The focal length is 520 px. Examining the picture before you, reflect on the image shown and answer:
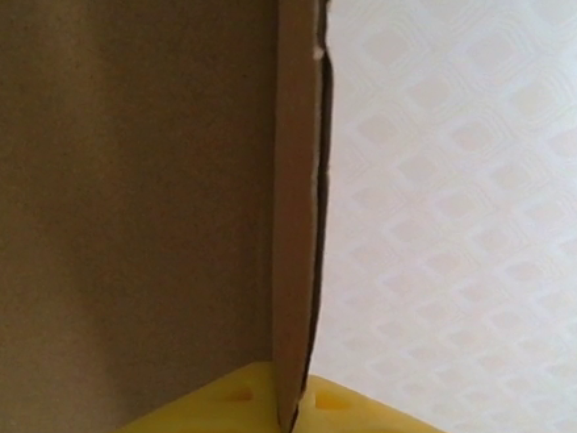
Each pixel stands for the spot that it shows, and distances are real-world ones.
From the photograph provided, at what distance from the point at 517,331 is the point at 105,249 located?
479mm

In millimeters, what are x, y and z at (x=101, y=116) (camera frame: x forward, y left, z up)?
(101, 36, 19)

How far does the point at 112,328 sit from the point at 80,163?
40 mm

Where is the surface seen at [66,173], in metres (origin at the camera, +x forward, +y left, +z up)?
(0.106, 0.046, 0.009)

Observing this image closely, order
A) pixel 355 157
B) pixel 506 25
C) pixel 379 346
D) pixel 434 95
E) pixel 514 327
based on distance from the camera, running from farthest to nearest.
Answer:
pixel 379 346 → pixel 514 327 → pixel 355 157 → pixel 434 95 → pixel 506 25

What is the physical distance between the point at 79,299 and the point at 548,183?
387 mm

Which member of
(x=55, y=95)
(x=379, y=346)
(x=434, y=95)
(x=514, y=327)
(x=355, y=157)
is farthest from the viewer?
(x=379, y=346)

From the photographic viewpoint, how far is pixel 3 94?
0.101 meters

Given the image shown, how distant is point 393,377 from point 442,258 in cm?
17.5

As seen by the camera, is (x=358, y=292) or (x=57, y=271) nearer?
(x=57, y=271)

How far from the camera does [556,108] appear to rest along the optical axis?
374 millimetres

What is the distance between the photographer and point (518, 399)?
55.4cm

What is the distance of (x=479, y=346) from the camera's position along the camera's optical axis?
520 mm

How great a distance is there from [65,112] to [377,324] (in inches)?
18.34

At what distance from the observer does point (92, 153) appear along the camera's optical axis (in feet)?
0.340

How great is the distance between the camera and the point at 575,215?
418mm

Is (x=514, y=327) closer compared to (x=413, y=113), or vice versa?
(x=413, y=113)

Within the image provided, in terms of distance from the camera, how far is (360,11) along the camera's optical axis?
1.178 ft

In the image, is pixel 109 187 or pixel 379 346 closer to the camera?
pixel 109 187

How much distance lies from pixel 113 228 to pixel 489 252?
0.405 meters

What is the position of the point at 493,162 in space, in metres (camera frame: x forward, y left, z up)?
(0.405, -0.160, 0.042)

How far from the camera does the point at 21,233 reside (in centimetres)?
11.2

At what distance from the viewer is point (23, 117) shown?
0.102m
